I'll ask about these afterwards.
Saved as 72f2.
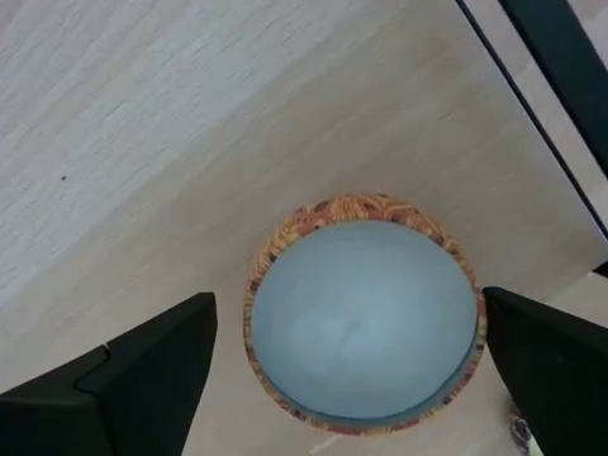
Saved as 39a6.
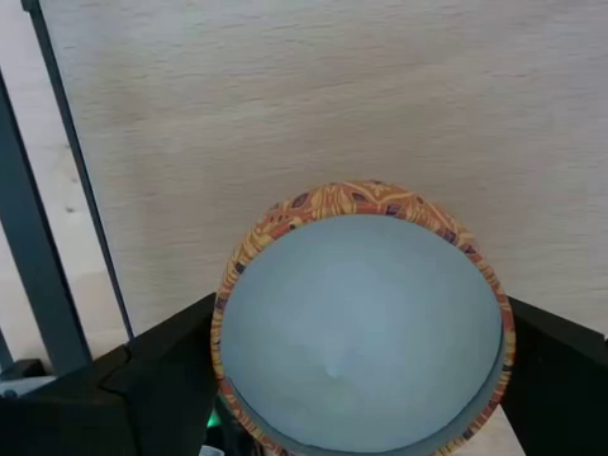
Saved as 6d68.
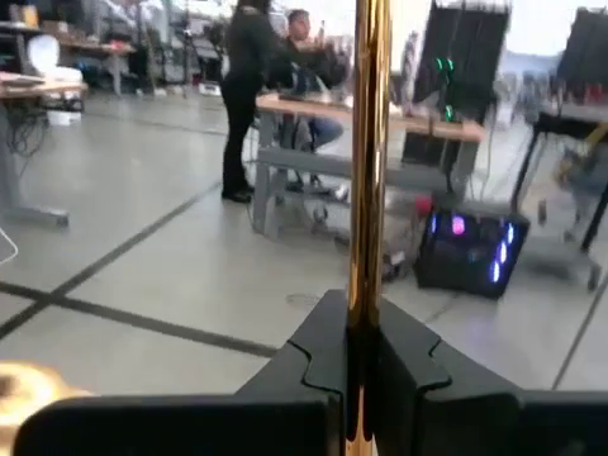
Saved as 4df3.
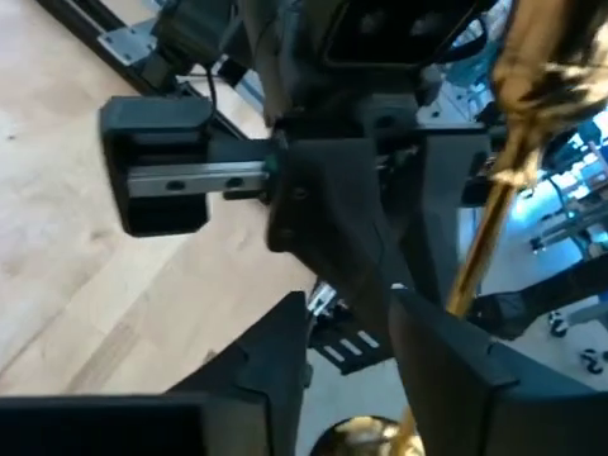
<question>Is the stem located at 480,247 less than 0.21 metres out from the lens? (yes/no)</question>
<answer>Yes.</answer>
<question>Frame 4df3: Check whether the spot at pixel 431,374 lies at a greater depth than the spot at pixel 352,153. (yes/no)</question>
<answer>No.</answer>
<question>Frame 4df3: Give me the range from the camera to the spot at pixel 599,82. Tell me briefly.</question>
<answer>The depth of the spot at pixel 599,82 is 0.070 metres.</answer>
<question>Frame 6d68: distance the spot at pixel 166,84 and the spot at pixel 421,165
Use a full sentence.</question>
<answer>Going straight from the spot at pixel 166,84 to the spot at pixel 421,165 covers 4.317 metres.</answer>
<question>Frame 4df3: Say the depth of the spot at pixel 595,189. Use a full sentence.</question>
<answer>The camera's distance to the spot at pixel 595,189 comes out to 4.112 metres.</answer>
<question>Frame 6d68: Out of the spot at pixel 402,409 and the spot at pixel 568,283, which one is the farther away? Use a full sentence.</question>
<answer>Given the spot at pixel 402,409 and the spot at pixel 568,283, the farther one from the lens is the spot at pixel 568,283.</answer>
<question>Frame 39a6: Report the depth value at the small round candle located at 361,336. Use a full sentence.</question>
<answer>The camera sees the small round candle located at 361,336 at a depth of 0.084 metres.</answer>
